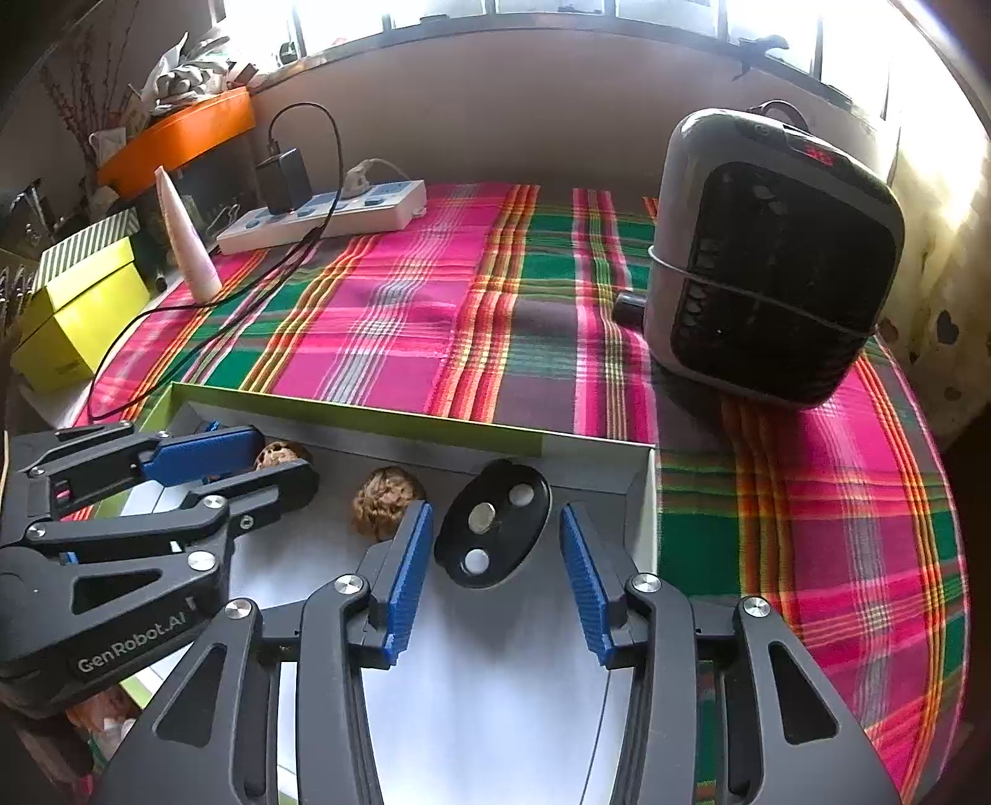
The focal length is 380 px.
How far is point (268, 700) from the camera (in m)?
0.051
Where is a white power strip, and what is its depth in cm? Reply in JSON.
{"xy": [387, 208], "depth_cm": 28.9}
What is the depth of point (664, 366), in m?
0.176
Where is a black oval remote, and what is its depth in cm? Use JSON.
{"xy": [493, 521], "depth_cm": 11.5}
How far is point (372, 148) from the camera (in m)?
0.402
